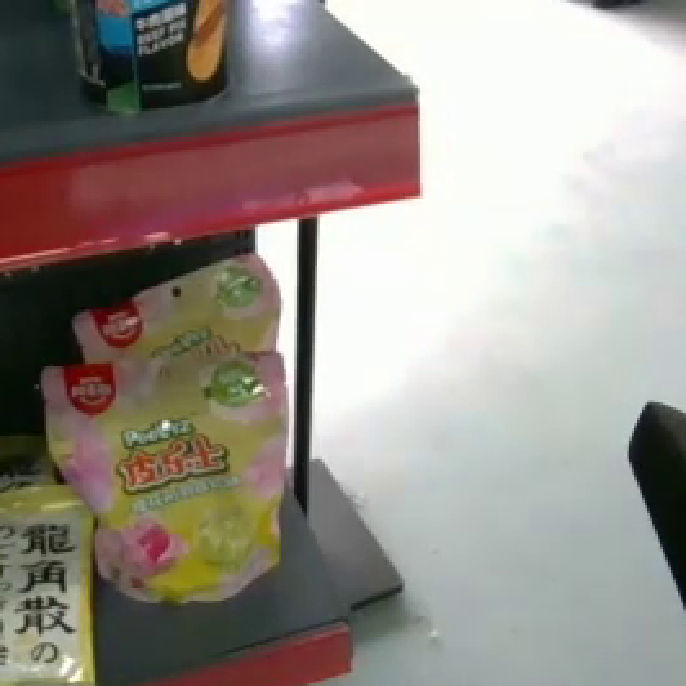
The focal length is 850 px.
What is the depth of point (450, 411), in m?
1.646
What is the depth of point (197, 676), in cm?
69.4
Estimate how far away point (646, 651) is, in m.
1.296
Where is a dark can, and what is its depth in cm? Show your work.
Pixel: (150, 39)
Endpoints: (78, 55), (225, 55)
Size in pixels = 225 - 78 = 147 px
Actual size ~ 6.2 cm
Depth = focal length * actual size / size in pixels = 850 * 6.2 / 147 = 35.9 cm
